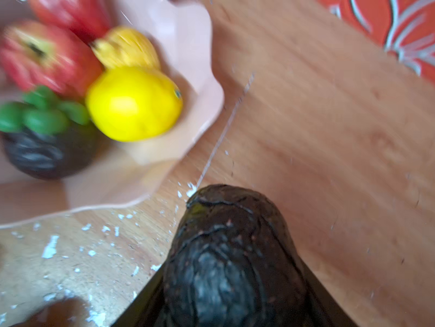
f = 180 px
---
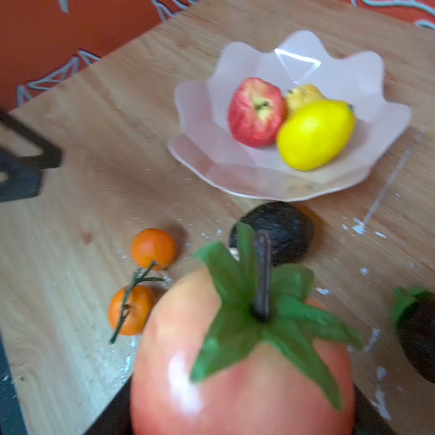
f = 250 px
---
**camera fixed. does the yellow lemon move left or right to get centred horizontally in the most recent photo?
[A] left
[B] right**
A

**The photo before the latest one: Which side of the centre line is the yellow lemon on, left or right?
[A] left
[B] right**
A

